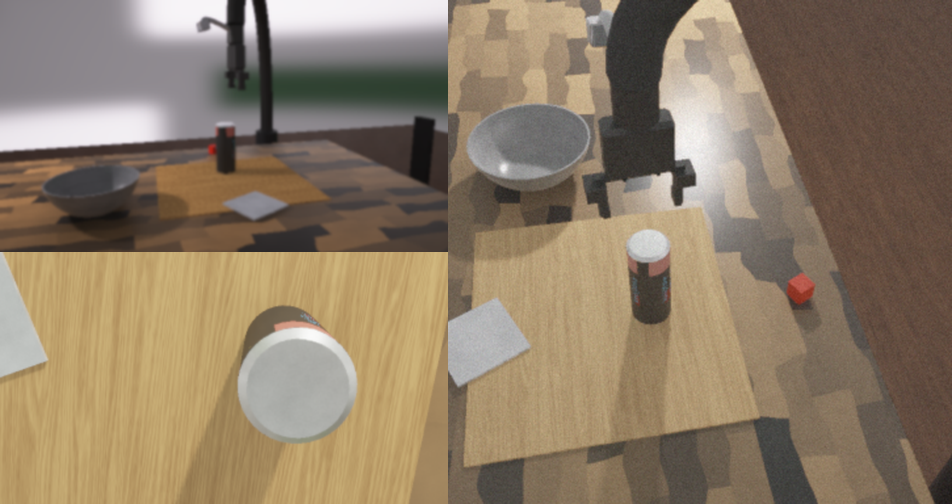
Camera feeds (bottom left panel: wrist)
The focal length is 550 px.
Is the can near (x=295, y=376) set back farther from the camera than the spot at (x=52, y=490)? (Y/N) N
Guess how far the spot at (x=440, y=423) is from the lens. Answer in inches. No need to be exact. roughly 15 in
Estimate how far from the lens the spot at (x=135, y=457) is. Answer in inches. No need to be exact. roughly 15 in
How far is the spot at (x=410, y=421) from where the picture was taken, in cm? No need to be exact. roughly 38 cm
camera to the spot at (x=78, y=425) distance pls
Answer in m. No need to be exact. roughly 0.39 m
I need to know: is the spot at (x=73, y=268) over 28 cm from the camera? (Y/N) Y
